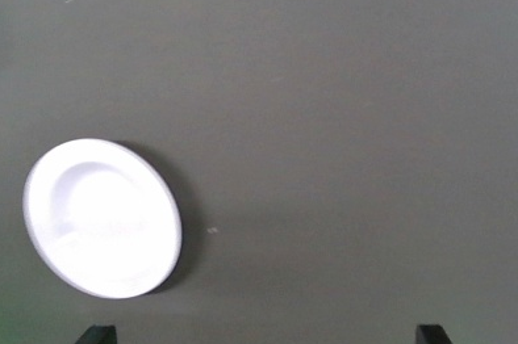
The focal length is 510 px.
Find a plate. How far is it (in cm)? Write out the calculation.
Pixel: (100, 213)
Opposite edges: (64, 143), (140, 294)
Span in pixels = √((140 − 64)² + (294 − 143)²) = 169 px
Real span ≈ 22.0 cm
Distance from the camera = focal length × real span / span in pixels = 510 × 22.0 / 169 = 66.4 cm
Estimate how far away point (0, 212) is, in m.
0.737
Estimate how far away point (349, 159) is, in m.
0.596
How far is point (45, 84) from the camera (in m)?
0.661
